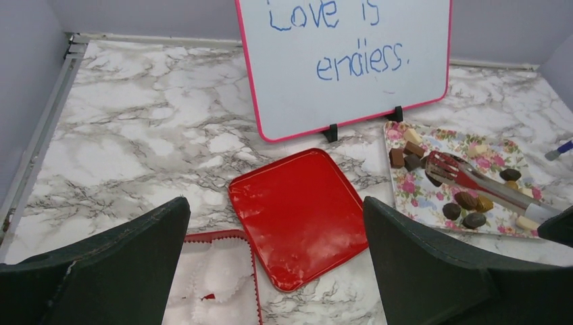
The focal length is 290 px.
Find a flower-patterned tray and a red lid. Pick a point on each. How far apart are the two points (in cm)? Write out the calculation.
Flower-patterned tray: pixel (419, 193), depth ≈ 50.5 cm
Red lid: pixel (297, 213), depth ≈ 44.5 cm
Offset across the image ≈ 21.4 cm
Depth offset = 50.5 - 44.5 = 6.0 cm
Total distance = √(offset across the image² + depth offset²) = √(21.4² + 6.0²) = 22.2 cm
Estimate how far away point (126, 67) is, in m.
0.551
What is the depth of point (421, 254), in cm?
8.6
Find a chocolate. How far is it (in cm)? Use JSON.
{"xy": [467, 201], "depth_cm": 49.6}
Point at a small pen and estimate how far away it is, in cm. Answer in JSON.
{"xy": [559, 148], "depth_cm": 59.3}
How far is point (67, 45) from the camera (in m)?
0.587
